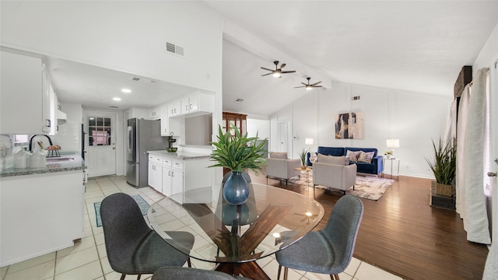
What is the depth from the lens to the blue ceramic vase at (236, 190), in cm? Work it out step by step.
Edge pixels: (236, 171), (236, 205)
Real size parallel to the image plane ≈ 28.7 cm
Apparent size = 205 − 171 = 34 px
Focal length ≈ 190 px
Distance = focal length × real size / apparent size = 190 × 28.7 / 34 = 160.4 cm
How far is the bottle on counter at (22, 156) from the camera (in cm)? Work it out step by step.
Edge pixels: (22, 147), (22, 168)
Real size parallel to the image plane ≈ 22.8 cm
Apparent size = 168 − 147 = 21 px
Distance = focal length × real size / apparent size = 190 × 22.8 / 21 = 206.3 cm
